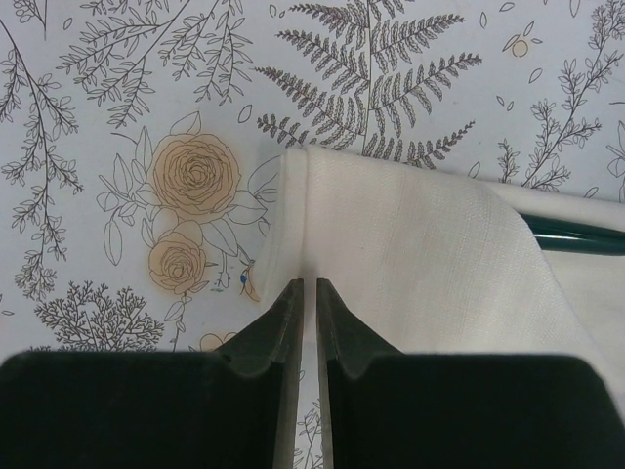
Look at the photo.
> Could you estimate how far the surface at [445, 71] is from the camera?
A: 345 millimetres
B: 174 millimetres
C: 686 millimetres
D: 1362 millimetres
B: 174 millimetres
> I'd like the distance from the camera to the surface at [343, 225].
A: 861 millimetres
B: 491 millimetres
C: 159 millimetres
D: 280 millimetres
C: 159 millimetres
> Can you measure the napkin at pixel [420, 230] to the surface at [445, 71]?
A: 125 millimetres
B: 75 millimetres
B: 75 millimetres
